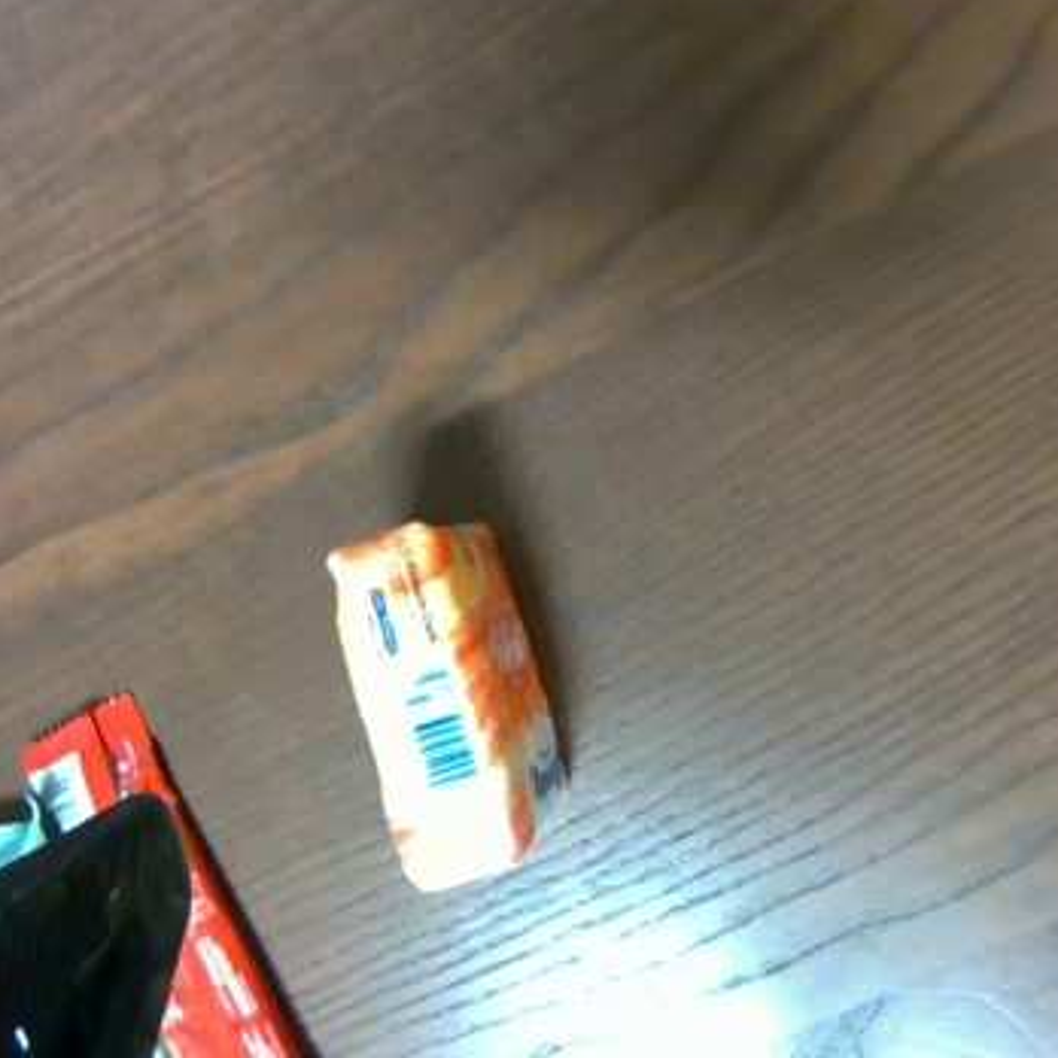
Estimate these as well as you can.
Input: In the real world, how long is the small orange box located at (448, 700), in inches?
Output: 3.0 in end to end.
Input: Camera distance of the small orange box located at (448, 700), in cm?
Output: Looks like 20.4 cm.
